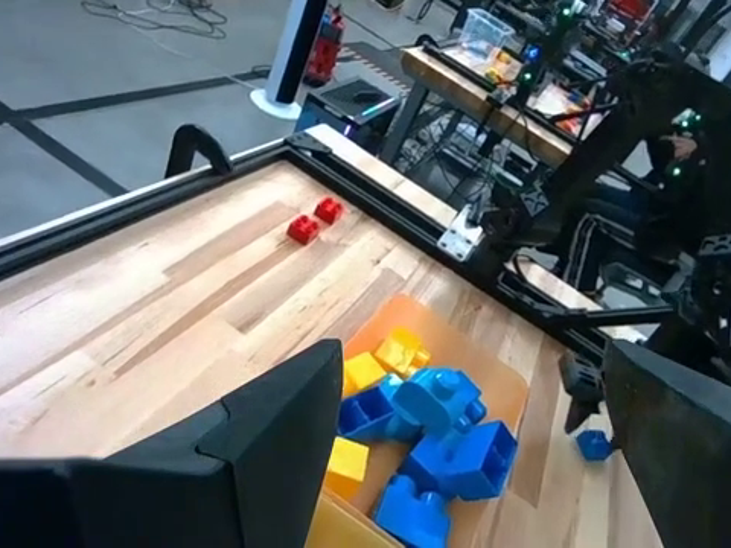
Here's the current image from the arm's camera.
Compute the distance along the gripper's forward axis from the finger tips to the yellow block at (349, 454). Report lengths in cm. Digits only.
22.5

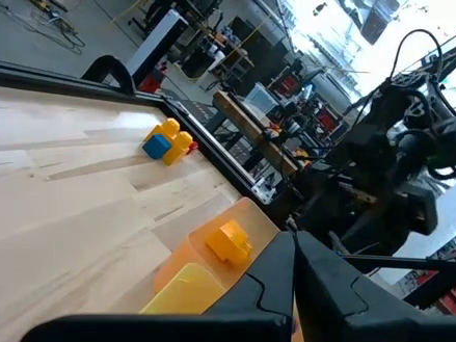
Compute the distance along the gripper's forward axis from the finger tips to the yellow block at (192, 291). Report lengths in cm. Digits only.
15.4

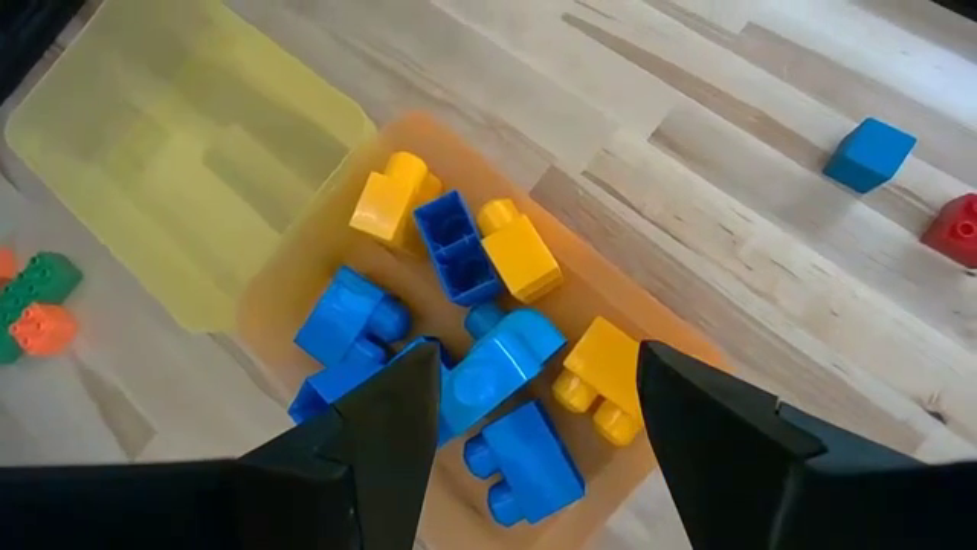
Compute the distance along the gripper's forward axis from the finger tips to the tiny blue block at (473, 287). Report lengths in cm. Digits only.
19.1

